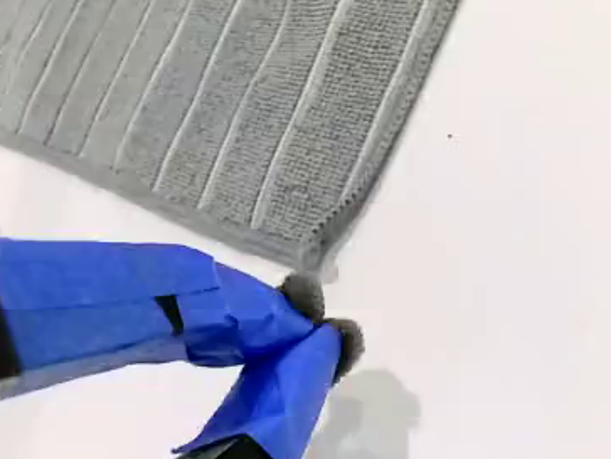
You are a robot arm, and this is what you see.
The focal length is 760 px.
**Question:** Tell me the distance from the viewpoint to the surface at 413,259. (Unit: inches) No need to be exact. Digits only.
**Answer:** 7

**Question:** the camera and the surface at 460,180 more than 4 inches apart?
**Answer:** Yes.

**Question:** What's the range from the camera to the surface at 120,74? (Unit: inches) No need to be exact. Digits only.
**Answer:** 10

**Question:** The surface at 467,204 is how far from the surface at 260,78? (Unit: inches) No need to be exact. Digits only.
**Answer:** 3

